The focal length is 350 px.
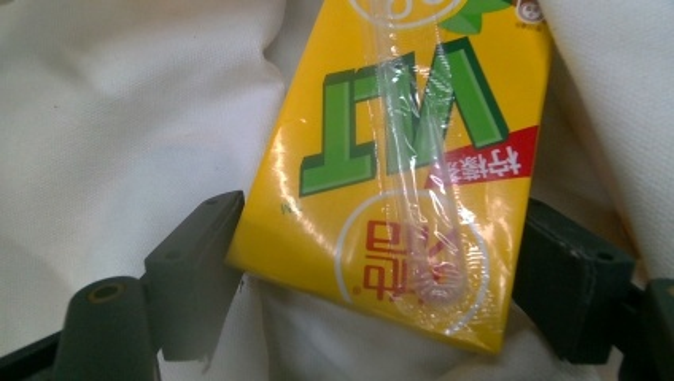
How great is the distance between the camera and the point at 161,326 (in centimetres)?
6.6

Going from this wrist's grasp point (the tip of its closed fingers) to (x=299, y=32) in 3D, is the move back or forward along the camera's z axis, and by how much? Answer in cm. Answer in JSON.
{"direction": "forward", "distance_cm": 2.5}

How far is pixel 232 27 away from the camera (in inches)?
4.87

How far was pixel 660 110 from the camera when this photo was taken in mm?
71

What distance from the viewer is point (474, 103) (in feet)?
0.23

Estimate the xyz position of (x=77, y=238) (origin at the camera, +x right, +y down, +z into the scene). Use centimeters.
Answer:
(-9.3, 1.8, 12.3)

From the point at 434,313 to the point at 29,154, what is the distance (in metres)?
0.14

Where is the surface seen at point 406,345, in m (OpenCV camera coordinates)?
(0.021, 0.047, 0.103)

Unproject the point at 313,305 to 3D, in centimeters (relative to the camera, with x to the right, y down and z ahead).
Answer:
(-0.7, 3.8, 11.4)

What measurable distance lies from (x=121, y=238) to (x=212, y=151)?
0.04 m

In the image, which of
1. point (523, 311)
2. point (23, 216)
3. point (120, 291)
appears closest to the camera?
point (120, 291)

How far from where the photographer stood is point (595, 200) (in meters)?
0.10

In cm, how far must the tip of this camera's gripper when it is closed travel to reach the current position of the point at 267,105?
5.4

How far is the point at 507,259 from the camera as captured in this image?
2.56 inches

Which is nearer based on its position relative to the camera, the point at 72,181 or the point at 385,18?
the point at 385,18

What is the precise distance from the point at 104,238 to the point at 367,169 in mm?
105

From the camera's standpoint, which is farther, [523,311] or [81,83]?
[81,83]

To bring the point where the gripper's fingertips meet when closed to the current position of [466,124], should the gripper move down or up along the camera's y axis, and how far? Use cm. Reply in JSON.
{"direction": "up", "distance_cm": 2.0}

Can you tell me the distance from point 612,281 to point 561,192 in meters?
0.04

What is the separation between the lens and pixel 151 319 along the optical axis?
6.6 cm

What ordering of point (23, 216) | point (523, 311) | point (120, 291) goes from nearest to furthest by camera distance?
point (120, 291)
point (523, 311)
point (23, 216)

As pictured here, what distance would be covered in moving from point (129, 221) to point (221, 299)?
6.7cm

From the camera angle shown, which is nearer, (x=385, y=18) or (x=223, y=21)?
(x=385, y=18)

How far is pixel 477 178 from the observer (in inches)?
2.69

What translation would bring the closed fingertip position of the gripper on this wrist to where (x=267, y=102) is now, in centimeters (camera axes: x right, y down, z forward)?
(-3.5, -3.9, 1.7)

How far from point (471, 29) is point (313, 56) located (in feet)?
0.12

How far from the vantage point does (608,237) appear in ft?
0.29
